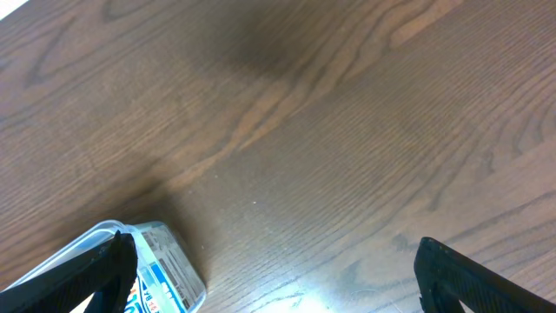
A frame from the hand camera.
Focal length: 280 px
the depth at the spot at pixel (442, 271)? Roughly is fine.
approx. 8 centimeters
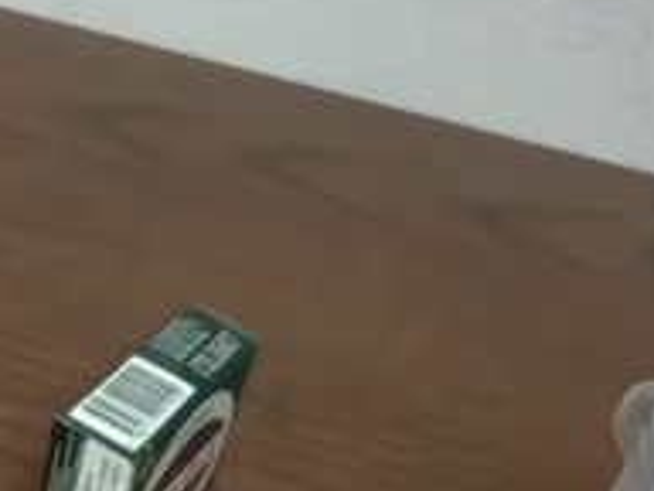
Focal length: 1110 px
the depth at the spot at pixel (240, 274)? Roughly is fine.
approx. 44 centimeters
